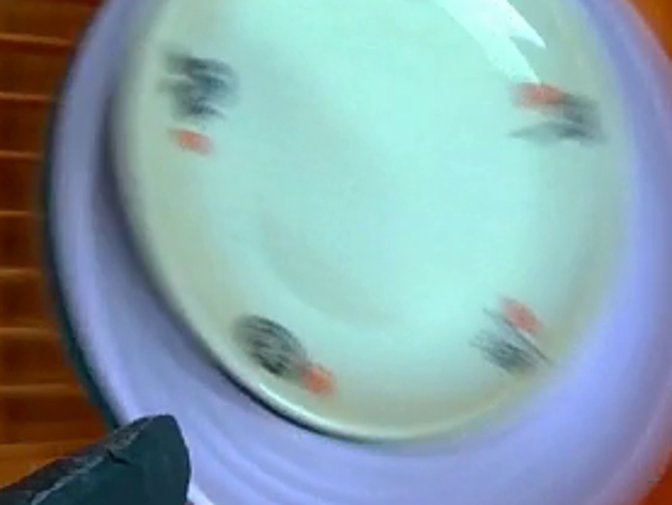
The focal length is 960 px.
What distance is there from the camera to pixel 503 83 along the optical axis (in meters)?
0.296

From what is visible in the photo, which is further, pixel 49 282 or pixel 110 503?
pixel 49 282

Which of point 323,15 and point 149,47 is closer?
point 149,47

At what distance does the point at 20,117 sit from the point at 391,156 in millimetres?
102

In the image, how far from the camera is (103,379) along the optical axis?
238mm

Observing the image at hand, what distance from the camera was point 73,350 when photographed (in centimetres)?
25.0

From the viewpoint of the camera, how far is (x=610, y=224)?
11.72 inches

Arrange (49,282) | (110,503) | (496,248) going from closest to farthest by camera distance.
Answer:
(110,503) < (49,282) < (496,248)

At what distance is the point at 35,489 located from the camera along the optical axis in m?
0.114

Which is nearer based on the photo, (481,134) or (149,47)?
(149,47)

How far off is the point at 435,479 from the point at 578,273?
0.263 ft

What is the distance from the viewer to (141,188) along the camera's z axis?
0.797 ft

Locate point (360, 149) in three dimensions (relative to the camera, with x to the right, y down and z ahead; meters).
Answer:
(0.008, -0.029, 0.279)

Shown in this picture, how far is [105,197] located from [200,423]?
6.0cm

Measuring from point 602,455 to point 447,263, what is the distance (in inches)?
3.02

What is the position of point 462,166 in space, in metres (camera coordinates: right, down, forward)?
(0.039, -0.026, 0.291)

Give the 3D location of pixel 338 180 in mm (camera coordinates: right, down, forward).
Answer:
(1, -20, 275)

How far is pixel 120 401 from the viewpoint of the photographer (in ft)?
0.774

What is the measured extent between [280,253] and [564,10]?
120 millimetres

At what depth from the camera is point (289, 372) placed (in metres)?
0.256

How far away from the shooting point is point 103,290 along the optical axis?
0.788ft

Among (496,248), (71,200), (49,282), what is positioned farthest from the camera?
(496,248)
